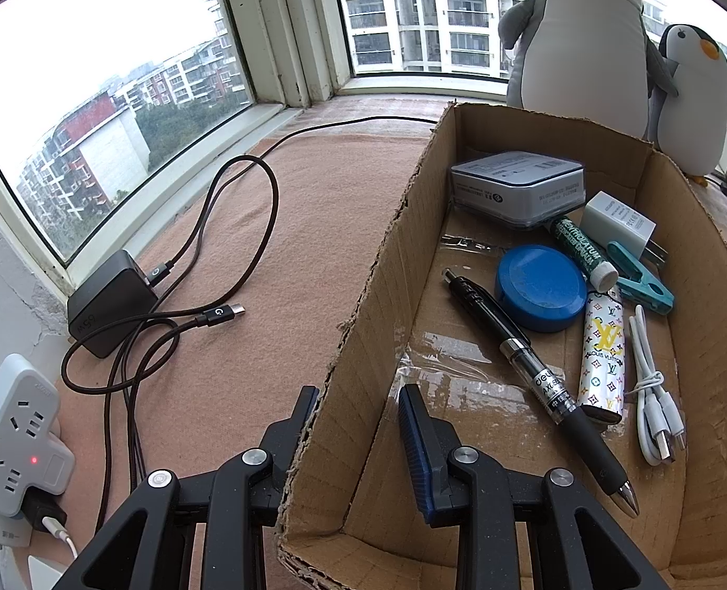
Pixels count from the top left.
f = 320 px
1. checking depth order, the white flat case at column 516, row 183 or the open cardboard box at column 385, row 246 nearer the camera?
Pretty sure it's the open cardboard box.
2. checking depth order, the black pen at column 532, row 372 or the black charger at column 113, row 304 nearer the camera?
Pretty sure it's the black pen.
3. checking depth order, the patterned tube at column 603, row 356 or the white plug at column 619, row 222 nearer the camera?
Pretty sure it's the patterned tube.
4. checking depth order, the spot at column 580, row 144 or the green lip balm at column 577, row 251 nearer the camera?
Pretty sure it's the green lip balm at column 577, row 251.
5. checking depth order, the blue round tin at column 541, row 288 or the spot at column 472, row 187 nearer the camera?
Pretty sure it's the blue round tin at column 541, row 288.
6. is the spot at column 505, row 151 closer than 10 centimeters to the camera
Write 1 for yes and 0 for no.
0
